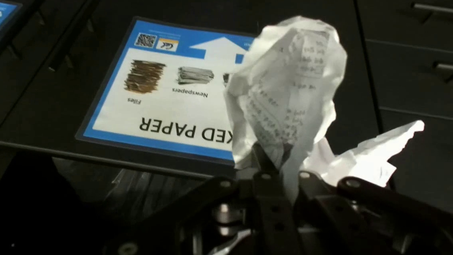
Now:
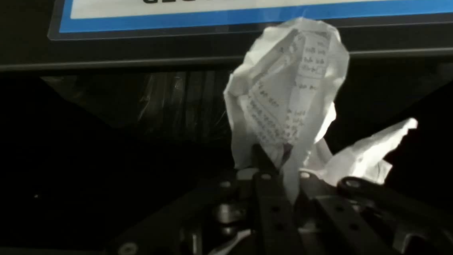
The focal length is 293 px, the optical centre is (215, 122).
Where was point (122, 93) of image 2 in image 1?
[100, 175]
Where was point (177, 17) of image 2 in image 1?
[157, 142]
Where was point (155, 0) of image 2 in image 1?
[146, 129]
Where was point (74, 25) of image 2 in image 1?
[93, 133]
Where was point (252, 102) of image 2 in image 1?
moved
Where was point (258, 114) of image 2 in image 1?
moved
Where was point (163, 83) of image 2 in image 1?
[133, 172]
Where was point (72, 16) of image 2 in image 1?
[93, 128]
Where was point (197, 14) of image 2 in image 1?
[170, 143]
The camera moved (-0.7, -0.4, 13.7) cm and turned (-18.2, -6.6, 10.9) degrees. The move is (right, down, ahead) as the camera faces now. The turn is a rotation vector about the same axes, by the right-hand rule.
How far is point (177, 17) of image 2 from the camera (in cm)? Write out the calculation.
Same point in image 1: (157, 142)
Lens distortion: small
With the camera's turn undone = (157, 142) rotated by (18.2, 6.6, -10.9) degrees = (186, 56)
Disparity in y = 56 - 17 = 39 px
Pixels from centre = 56 - 122 = -66 px
Depth = (focal length * move down - pixels from centre * move ahead) / disparity = (293 * (-0.4) - (-66) * 13.7) / 39 = (-117.2 - (-904.2)) / 39 = 787 / 39 = 20.2 cm
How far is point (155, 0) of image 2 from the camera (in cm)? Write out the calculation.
Same point in image 1: (146, 129)
Lens distortion: small
With the camera's turn undone = (146, 129) rotated by (18.2, 6.6, -10.9) degrees = (173, 45)
Disparity in y = 45 - 0 = 45 px
Pixels from centre = 45 - 122 = -77 px
Depth = (focal length * move down - pixels from centre * move ahead) / disparity = (293 * (-0.4) - (-77) * 13.7) / 45 = (-117.2 - (-1054.9)) / 45 = 937.7 / 45 = 20.8 cm
